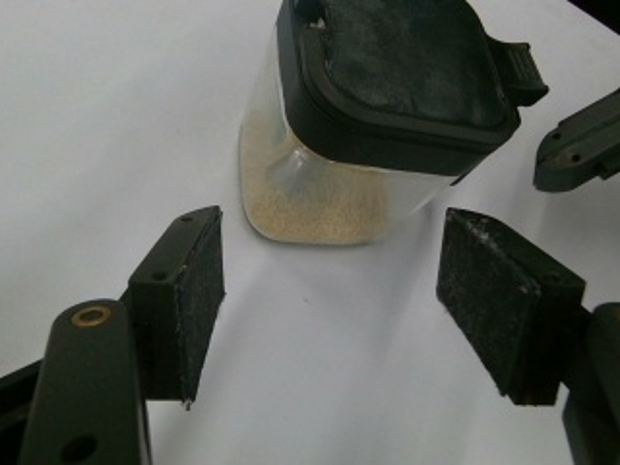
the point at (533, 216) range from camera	25.7 cm
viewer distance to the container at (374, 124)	11.7 cm
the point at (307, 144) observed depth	12.8 cm
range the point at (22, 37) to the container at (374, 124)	17.9 cm
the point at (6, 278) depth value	14.5 cm
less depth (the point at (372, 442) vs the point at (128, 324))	the point at (128, 324)
